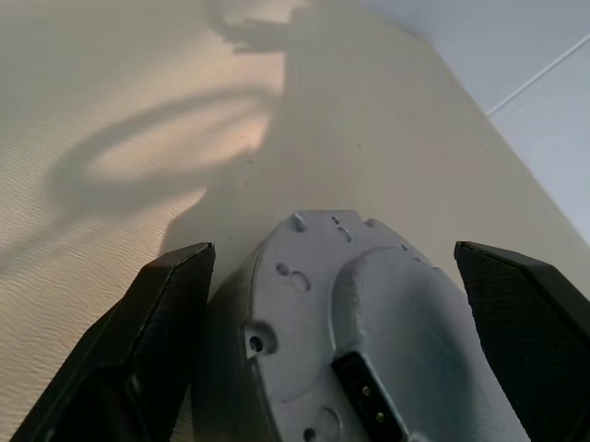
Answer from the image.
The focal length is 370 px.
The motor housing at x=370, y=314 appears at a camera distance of 7.8 cm.
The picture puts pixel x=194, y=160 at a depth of 14.0 cm.
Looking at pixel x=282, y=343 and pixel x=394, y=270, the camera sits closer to pixel x=282, y=343.
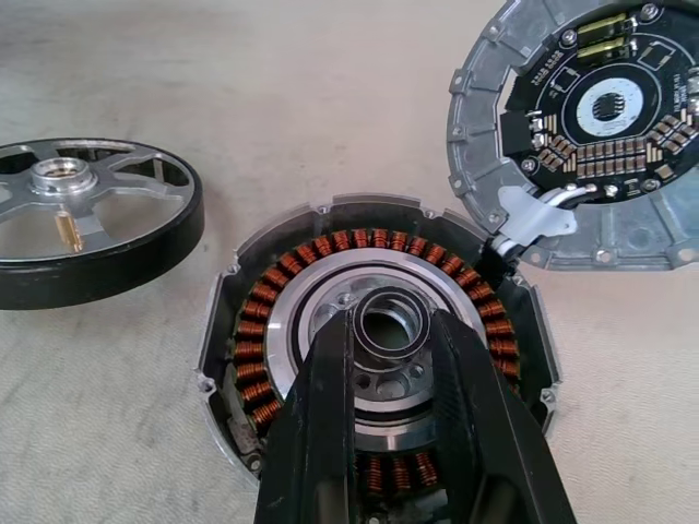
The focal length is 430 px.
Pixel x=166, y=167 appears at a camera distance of 16.9 cm.
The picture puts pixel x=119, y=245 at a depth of 12.0 cm.
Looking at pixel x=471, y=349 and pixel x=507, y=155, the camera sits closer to pixel x=471, y=349.
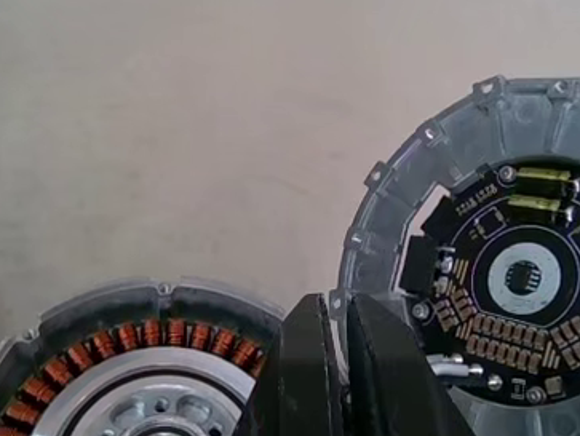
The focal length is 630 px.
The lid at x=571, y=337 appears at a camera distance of 12.0 cm.
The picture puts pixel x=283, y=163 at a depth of 24.8 cm.
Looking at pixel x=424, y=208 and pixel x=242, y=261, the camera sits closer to pixel x=424, y=208.
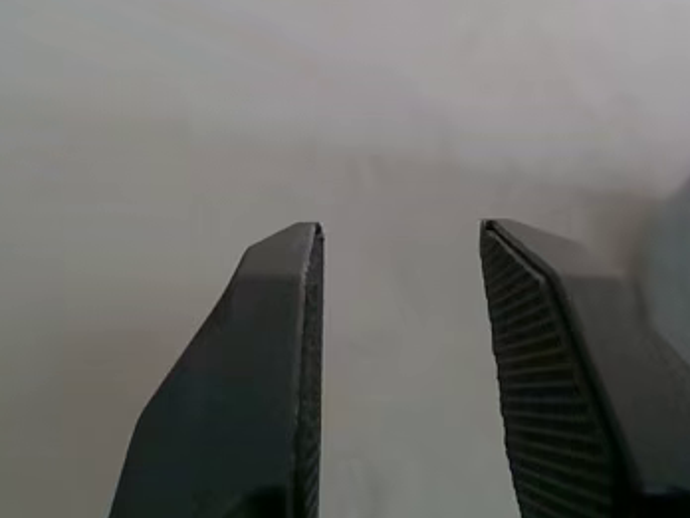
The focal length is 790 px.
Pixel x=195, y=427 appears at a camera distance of 6.5 cm.
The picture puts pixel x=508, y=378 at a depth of 8.8 cm.
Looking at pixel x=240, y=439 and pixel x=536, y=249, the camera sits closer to pixel x=240, y=439.
